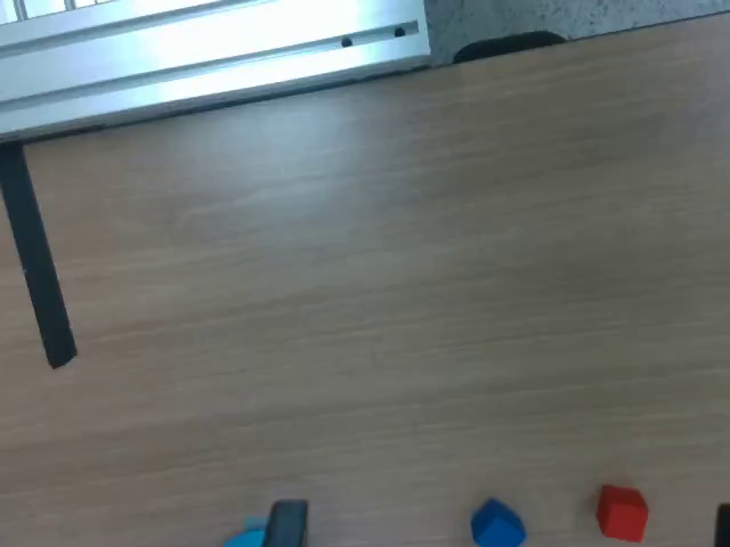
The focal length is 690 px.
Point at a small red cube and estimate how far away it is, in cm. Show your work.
Location: (622, 506)
Endpoints: (598, 508), (647, 518)
Apparent size = sqrt((647 - 598)^2 + (518 - 508)^2) = 50 px
Actual size: about 3.2 cm
Depth = focal length * actual size / apparent size = 690 * 3.2 / 50 = 44.2 cm
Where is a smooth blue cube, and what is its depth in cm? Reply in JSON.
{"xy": [497, 527], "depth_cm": 47.1}
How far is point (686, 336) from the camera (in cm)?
46.0
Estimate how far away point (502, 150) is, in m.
0.45
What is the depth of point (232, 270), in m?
0.48
